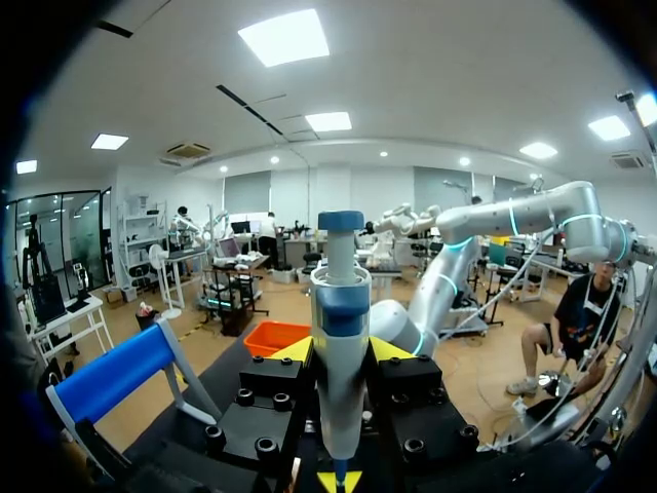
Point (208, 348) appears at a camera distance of 1.71 m.
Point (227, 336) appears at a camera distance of 1.99 m.
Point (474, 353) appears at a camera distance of 1.62 m.
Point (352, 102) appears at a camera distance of 2.18 m.
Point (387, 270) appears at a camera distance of 1.80 m.
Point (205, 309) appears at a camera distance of 2.57 m.
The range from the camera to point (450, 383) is 1.32 m.
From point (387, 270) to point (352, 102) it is 2.06 m.
